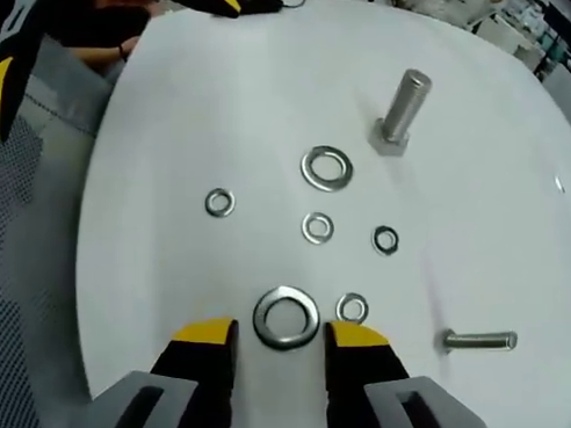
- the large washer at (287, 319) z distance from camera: 12.4 centimeters
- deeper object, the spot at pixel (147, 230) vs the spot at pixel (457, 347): the spot at pixel (147, 230)
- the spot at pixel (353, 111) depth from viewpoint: 18.9 centimeters
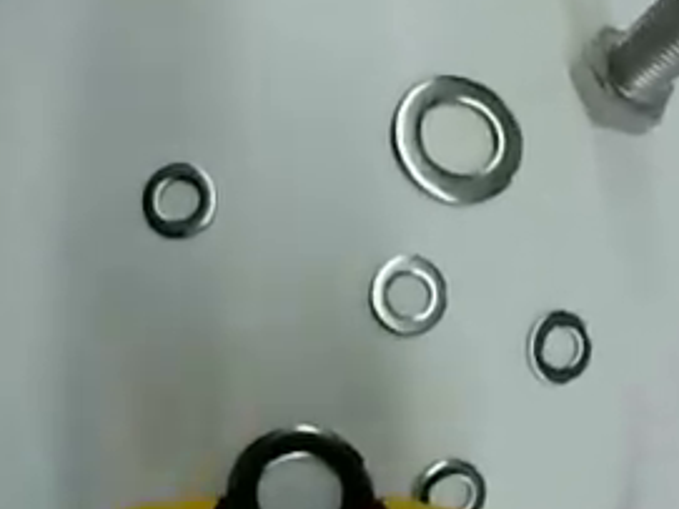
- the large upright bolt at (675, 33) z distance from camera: 10.3 centimeters
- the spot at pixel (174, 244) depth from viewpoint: 12.8 centimeters
